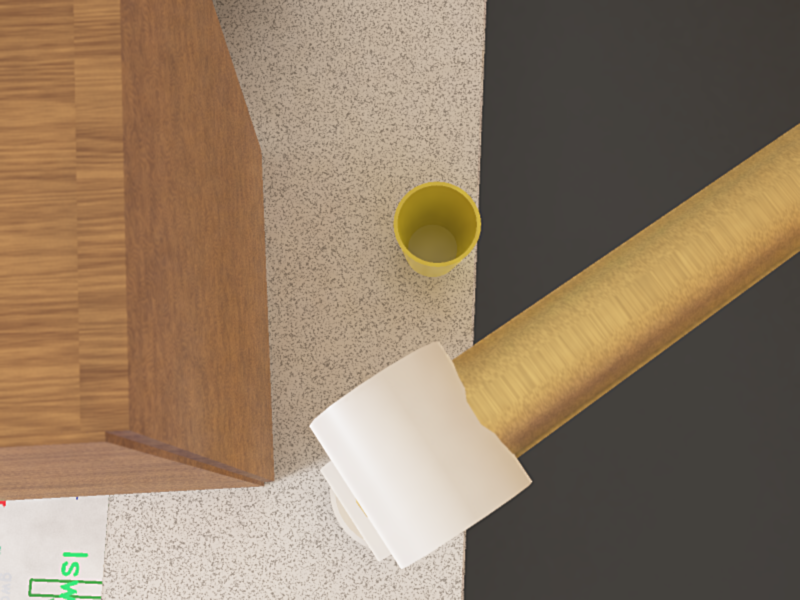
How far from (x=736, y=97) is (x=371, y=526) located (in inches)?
44.24

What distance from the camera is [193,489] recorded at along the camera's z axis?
3.466 feet

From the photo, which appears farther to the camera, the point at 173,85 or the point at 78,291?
the point at 173,85

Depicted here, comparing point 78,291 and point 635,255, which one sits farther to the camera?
point 635,255

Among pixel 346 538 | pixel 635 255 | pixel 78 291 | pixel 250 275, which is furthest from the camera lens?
pixel 346 538

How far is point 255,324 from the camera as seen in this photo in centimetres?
98.1

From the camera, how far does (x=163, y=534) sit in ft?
3.526

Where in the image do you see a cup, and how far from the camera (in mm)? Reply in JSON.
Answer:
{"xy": [436, 227], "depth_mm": 1115}

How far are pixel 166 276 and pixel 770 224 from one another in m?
0.313

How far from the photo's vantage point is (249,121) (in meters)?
1.022

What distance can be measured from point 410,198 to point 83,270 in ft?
1.889

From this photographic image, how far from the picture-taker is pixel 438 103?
3.732 feet

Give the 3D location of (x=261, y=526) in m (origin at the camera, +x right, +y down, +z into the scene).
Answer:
(-0.113, 0.185, 1.077)

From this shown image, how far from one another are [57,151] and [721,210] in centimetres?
35.0

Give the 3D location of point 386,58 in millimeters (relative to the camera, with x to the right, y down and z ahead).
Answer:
(-12, -209, 1144)

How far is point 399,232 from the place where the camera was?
103.3 centimetres

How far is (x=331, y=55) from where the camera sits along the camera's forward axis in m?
1.143

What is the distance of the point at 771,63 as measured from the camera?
73.31 inches
